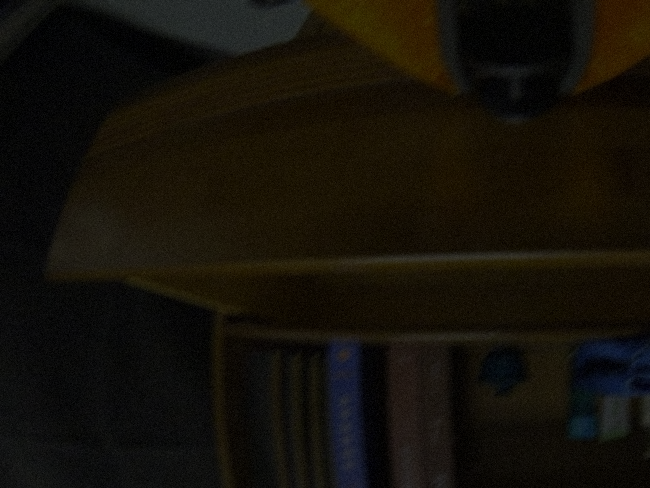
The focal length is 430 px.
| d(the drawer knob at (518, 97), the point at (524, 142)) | 18 millimeters |
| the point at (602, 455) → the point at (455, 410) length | 247 millimeters |
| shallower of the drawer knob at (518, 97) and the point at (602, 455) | the drawer knob at (518, 97) |
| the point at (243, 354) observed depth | 409 millimeters |
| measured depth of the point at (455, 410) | 592 millimeters |
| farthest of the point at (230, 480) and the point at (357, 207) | the point at (230, 480) |
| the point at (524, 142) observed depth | 125 millimeters |
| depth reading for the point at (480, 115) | 135 millimeters |
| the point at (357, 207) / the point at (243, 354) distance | 313 millimeters |
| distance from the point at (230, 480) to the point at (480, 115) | 393 millimeters |
